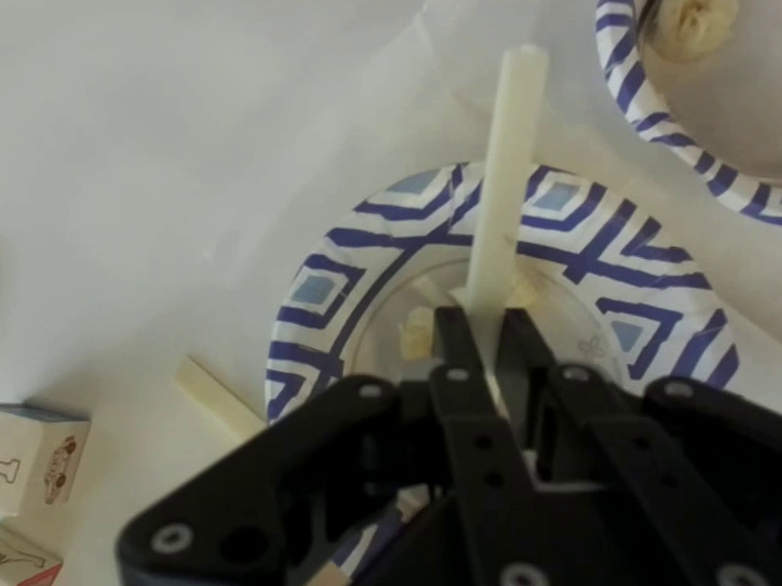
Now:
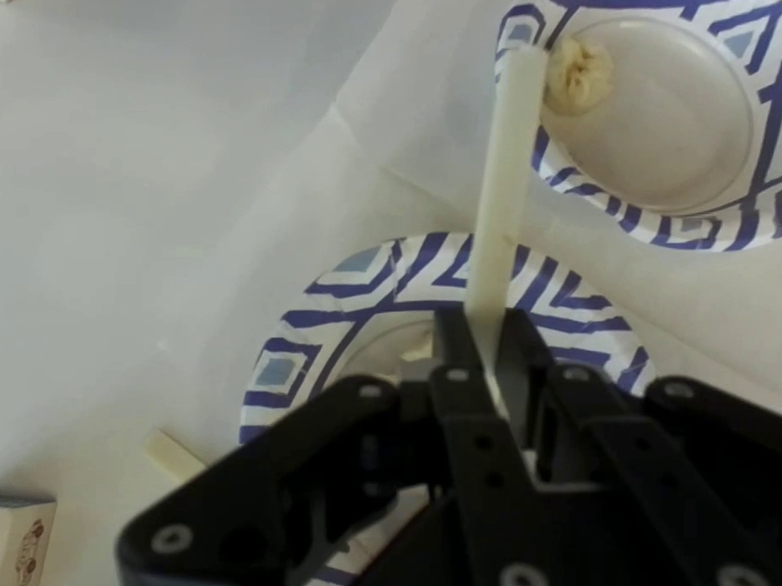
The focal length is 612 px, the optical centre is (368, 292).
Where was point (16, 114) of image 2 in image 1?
[80, 22]
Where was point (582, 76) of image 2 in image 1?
[700, 16]
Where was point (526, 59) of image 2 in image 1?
moved
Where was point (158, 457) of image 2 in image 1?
[187, 386]
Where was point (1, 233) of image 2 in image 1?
[57, 144]
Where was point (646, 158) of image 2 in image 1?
[759, 121]
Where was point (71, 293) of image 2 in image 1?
[120, 212]
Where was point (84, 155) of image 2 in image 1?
[145, 70]
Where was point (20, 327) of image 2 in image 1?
[68, 242]
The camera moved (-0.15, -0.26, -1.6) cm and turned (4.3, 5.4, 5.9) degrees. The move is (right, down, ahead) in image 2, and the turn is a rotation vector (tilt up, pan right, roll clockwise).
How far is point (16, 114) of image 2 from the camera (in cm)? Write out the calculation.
Same point in image 1: (80, 22)
Lens distortion: small
Without the rotation = (80, 22) rotated by (-4.3, -5.4, -5.9) degrees = (-9, 97)
Parallax in x = -9 - 16 = -25 px
Pixels from centre = -9 - 368 = -377 px
Depth = (focal length * move right - pixels from centre * move ahead) / parallax = (612 * (-0.15) - (-377) * (-1.6)) / (-25) = (-91.8 - 603.2) / (-25) = -695 / (-25) = 27.8 cm
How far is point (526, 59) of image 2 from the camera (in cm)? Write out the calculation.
Same point in image 1: it moved, so can't triangulate
Estimated depth ~ 14.6 cm
